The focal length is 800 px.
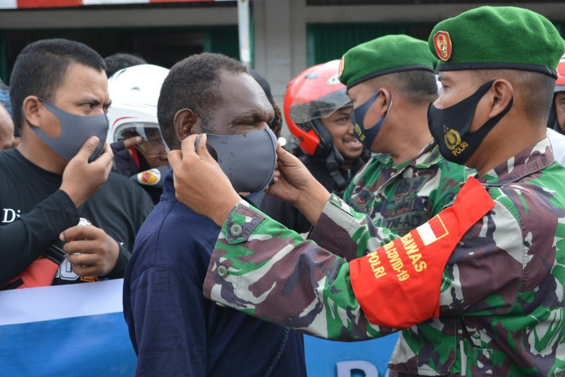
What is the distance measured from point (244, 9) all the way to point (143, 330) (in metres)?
8.01

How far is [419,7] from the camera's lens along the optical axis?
11.1 metres

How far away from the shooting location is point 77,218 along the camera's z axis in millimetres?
2424

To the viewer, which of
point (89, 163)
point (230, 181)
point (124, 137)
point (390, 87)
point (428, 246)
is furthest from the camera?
point (124, 137)

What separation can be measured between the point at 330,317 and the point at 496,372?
1.31ft

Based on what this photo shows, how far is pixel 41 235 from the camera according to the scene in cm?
233

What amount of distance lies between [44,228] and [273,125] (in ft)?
5.47

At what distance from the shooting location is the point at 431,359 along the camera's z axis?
71.7 inches

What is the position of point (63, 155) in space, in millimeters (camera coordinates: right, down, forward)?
(-722, -108, 2638)

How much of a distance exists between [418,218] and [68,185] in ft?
4.14

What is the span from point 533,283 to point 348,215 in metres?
0.55

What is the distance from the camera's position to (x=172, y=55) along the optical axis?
1416 centimetres

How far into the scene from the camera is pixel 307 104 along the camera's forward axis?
13.3 ft

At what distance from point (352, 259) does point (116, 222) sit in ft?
3.43

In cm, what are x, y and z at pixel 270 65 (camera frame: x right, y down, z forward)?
(-17, -170, 1110)

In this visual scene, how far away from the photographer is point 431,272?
1658 mm

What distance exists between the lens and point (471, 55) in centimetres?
186

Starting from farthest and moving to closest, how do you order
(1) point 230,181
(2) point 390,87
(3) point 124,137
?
(3) point 124,137 → (2) point 390,87 → (1) point 230,181

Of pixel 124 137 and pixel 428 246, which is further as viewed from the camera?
pixel 124 137

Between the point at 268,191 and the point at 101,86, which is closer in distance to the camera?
the point at 268,191

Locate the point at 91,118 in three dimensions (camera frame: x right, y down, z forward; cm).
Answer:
(-64, -23, 267)

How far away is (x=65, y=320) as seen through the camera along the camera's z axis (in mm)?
2517

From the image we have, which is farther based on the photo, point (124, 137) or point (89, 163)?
point (124, 137)
